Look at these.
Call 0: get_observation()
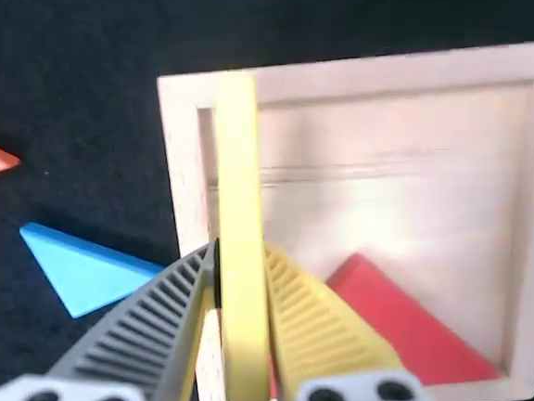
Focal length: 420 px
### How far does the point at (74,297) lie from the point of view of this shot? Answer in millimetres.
I'd estimate 135mm.

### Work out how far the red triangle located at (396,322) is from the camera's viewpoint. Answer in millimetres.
Roughly 144mm from the viewpoint.

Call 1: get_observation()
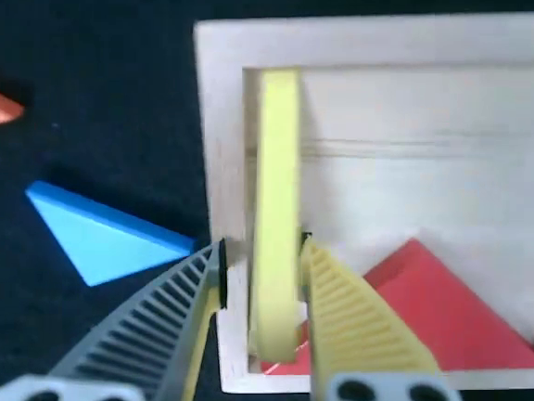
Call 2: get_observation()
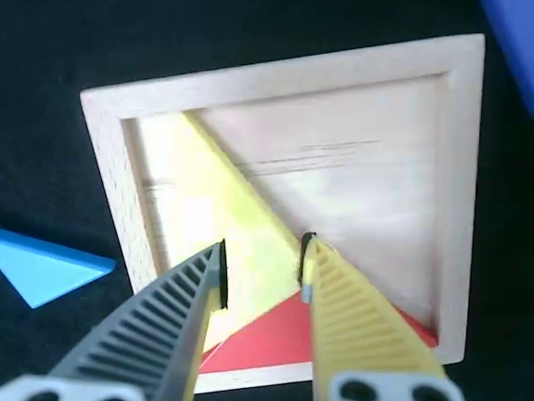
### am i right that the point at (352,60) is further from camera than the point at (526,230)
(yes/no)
No.

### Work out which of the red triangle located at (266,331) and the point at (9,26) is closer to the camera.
Pretty sure it's the point at (9,26).

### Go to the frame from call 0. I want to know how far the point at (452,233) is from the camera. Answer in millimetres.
I'd say 135mm.

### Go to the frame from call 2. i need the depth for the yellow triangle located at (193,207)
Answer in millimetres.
141mm.

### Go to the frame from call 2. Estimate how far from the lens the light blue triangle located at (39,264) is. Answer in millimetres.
Somewhere near 144mm.

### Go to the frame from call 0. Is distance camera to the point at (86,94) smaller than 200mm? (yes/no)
Yes.

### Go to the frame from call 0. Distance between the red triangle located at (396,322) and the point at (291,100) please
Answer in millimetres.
I get 81mm.

